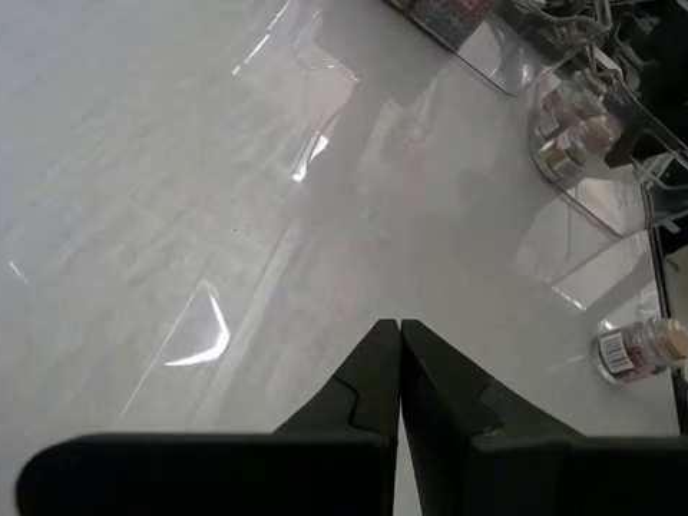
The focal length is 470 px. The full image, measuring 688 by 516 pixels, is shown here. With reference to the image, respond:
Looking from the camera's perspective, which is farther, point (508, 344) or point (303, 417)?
point (508, 344)

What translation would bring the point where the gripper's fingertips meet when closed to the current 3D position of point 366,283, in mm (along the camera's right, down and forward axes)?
(0, -5, 176)

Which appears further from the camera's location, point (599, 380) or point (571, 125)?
point (571, 125)

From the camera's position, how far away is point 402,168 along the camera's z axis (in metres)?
0.350

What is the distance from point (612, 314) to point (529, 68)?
312mm

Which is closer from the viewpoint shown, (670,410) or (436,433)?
(436,433)

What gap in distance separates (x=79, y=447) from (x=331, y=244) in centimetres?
25.2

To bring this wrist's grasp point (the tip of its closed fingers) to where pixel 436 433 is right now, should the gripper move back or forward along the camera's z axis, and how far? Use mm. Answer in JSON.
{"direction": "back", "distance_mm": 37}

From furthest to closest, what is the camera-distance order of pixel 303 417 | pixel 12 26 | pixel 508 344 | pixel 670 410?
pixel 670 410, pixel 508 344, pixel 12 26, pixel 303 417

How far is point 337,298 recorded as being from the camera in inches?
10.59

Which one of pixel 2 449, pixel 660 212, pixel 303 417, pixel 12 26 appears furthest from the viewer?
pixel 660 212

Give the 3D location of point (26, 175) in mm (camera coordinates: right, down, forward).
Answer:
(-145, -38, 216)

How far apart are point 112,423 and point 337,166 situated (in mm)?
202

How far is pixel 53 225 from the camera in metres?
0.212

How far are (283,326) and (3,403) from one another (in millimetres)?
120

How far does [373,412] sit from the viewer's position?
0.205 feet

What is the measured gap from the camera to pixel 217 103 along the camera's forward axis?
290 mm

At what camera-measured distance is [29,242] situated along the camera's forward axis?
204 mm

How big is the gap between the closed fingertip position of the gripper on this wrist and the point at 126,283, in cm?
15.7

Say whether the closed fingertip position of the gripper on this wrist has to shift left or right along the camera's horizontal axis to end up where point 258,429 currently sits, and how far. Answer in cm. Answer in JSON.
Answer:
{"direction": "left", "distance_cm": 5.3}

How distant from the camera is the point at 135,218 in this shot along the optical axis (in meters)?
0.232

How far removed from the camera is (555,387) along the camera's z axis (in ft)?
1.069

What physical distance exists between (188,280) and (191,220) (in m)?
0.035

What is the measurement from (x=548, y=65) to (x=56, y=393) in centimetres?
61.4

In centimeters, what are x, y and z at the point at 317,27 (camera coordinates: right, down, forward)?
(-2.1, -18.6, 37.6)

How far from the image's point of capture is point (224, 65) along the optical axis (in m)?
0.307

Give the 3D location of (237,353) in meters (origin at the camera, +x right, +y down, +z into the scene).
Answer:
(-0.052, 0.046, 0.227)
